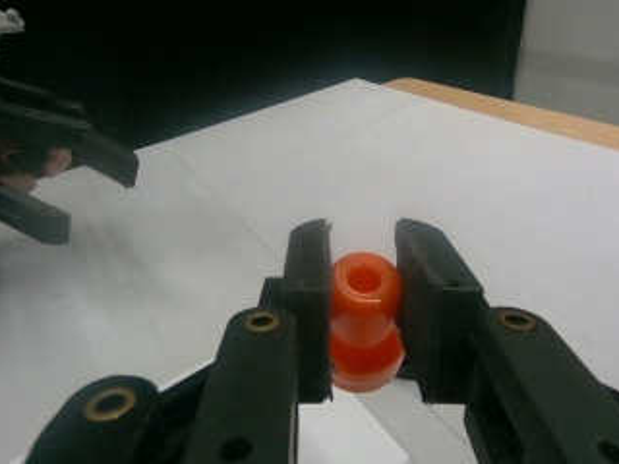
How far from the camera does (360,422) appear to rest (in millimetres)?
191

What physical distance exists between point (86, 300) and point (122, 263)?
0.127 ft

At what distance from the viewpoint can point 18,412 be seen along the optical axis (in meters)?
0.22

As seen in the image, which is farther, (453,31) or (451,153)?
(453,31)

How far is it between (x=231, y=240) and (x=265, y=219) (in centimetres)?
3.5

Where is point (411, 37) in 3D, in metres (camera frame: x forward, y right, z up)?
(1.026, 0.252, 0.481)

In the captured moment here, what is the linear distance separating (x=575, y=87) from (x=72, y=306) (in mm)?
1740

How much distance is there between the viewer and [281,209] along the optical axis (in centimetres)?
35.1

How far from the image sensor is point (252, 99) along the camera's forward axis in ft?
2.39

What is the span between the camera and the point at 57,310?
287 millimetres

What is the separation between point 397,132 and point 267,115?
17.9cm

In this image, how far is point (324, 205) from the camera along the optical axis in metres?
0.35

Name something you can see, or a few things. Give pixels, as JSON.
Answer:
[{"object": "orange stamp", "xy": [364, 319]}]

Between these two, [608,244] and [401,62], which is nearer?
[608,244]

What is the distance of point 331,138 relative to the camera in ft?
1.50

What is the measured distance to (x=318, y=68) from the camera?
81.7 cm

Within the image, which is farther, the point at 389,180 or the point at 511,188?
the point at 389,180

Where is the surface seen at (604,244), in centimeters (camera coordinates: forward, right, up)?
(26.0, 18.9, -0.8)
